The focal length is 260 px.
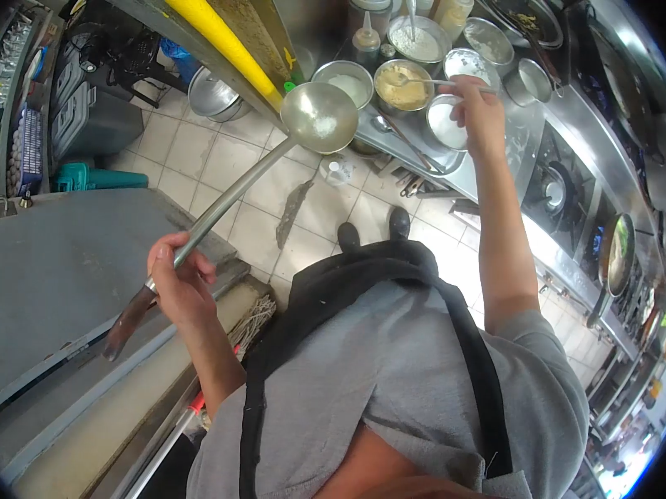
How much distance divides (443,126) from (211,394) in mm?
652

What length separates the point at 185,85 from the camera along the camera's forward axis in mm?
981

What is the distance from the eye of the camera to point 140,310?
21.4cm

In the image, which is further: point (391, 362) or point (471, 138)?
point (471, 138)

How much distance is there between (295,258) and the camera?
1.34 m

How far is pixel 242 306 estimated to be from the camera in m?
1.06

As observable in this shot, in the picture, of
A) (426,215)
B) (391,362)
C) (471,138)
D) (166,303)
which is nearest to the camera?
(391,362)

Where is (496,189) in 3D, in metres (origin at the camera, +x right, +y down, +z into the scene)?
(0.220, -0.079, 0.285)

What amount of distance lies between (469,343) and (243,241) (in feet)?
4.31

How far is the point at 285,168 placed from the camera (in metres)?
1.26

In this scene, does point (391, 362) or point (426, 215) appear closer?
point (391, 362)

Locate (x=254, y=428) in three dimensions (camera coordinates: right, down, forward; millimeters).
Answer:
(-67, 158, 178)

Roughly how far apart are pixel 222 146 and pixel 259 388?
1334mm

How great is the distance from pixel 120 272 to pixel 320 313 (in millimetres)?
717

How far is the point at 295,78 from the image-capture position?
0.40 metres

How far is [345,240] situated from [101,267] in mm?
1090

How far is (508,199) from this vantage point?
0.28 metres

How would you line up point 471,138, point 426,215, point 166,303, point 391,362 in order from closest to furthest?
point 391,362, point 166,303, point 471,138, point 426,215

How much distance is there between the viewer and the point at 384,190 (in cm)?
122.8

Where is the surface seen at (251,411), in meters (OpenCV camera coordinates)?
(-0.074, 0.153, 0.197)

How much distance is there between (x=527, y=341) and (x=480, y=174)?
0.23 m

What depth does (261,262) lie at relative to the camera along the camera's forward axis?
1.35 m
